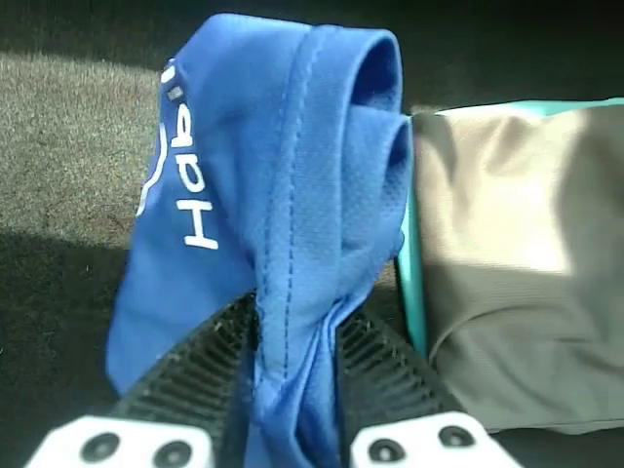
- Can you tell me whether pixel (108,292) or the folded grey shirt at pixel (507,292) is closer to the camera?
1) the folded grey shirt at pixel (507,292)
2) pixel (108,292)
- 1
